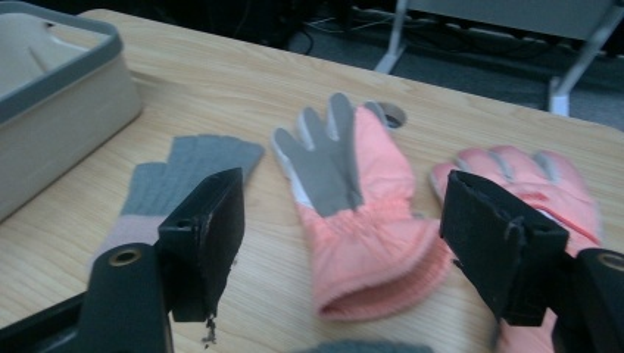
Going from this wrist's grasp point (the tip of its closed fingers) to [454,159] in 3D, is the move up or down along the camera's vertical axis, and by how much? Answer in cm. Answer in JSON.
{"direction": "up", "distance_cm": 2.6}

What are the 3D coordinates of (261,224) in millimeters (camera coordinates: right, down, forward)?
(-41, 39, 265)

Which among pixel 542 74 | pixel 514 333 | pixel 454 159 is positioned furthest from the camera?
pixel 542 74

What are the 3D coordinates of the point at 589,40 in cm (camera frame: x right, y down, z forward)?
(108.8, -53.4, 123.9)

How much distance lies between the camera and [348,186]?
9.56 inches

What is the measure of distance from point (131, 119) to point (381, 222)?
0.959 feet

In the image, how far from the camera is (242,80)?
406 millimetres

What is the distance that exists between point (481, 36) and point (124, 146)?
1.951m

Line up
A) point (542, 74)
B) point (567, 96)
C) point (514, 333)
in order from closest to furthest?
point (514, 333), point (567, 96), point (542, 74)

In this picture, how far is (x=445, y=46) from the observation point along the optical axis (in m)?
1.657

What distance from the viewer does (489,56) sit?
62.83 inches

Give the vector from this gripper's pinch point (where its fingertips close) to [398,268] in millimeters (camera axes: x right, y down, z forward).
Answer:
(43, 46, 76)

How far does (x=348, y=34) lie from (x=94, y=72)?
5.448 feet

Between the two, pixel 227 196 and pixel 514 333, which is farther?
pixel 514 333

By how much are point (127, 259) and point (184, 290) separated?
0.045 feet

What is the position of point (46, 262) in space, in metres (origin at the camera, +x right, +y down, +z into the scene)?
(-0.201, 0.065, 0.241)

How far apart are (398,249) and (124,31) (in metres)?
0.529

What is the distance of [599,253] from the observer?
0.062 m

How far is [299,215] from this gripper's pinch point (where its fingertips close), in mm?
160

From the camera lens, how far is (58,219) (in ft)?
0.874

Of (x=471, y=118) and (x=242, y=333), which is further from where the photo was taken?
(x=471, y=118)

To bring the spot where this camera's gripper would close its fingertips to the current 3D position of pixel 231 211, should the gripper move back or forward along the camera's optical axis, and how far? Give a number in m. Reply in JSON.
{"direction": "back", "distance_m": 0.026}

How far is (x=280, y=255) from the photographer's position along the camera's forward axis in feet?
0.807

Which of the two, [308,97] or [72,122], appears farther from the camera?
[308,97]

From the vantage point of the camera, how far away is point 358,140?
0.263 metres

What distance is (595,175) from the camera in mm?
300

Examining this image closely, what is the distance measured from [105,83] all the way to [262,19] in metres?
1.268
